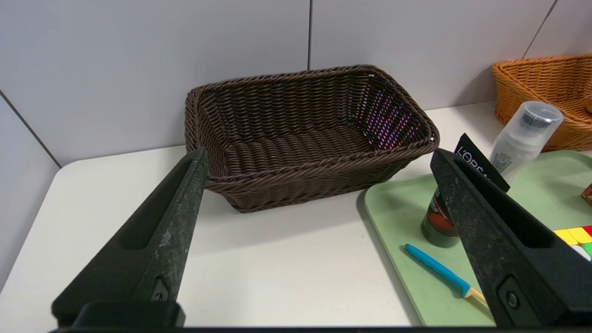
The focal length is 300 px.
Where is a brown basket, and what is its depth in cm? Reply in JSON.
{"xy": [309, 134], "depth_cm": 49.3}
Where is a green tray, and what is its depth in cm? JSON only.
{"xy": [551, 181], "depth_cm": 43.0}
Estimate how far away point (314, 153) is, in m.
0.462
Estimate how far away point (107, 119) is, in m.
0.431
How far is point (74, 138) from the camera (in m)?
0.440
